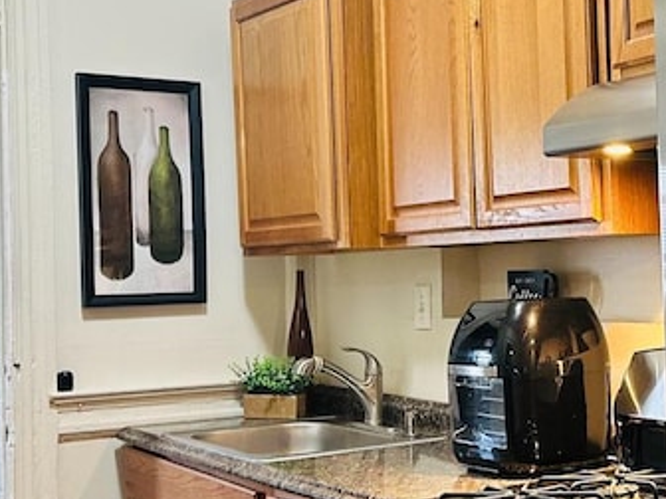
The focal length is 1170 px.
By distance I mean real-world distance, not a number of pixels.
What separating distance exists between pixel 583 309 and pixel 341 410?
50.5 inches

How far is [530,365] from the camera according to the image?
7.53 feet

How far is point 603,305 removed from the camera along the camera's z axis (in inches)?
102

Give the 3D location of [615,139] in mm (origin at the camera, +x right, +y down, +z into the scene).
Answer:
(453, -177, 1868)

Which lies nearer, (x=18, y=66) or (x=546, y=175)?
(x=546, y=175)

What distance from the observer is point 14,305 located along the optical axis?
3352 millimetres

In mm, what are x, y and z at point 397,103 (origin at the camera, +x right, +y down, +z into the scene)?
(153, -343, 2796)

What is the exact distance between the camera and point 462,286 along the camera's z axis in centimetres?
308

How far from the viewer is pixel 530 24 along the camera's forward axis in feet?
7.68

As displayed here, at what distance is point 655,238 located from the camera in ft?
7.96

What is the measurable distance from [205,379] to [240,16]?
1.08 metres

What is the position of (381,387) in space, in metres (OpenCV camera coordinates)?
(0.14, 0.39, 3.34)

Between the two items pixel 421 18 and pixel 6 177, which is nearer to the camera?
pixel 421 18

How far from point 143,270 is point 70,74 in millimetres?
592

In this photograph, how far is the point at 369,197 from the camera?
9.56ft

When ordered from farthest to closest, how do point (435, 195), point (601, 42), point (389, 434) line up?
1. point (389, 434)
2. point (435, 195)
3. point (601, 42)

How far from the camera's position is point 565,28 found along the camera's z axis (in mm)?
2245

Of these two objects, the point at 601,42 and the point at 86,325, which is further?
the point at 86,325

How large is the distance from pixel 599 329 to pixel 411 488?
507mm

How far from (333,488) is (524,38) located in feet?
3.19

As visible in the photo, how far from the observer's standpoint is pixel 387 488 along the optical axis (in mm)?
2269

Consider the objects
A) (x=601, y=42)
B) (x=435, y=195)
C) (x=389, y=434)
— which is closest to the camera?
(x=601, y=42)

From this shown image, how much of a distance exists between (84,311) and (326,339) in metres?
0.74
